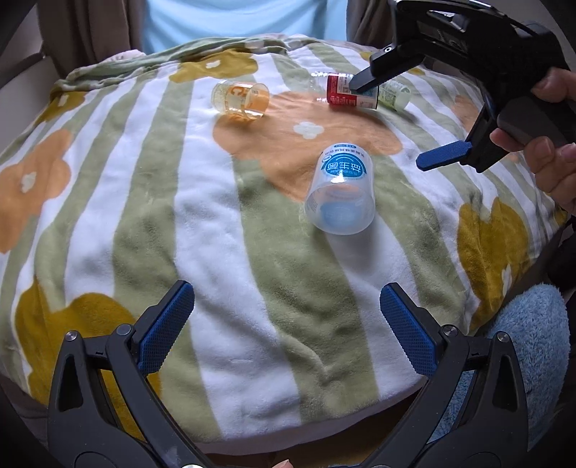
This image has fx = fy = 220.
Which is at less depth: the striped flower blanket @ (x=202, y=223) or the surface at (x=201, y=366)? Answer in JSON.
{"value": "surface at (x=201, y=366)"}
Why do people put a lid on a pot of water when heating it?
A lid traps heat, so the water boils sooner.
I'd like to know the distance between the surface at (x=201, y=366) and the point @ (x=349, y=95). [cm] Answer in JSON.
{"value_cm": 42.1}
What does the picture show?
A gripper's jaws face a bed with a striped, flowered cover and several small containers on it, while a hand holds another black gripper at the right.
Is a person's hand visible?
Yes, at the right.
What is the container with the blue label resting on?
It is lying on the striped, flowered bed cover.
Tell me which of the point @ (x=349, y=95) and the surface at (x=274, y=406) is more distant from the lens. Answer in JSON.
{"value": "point @ (x=349, y=95)"}
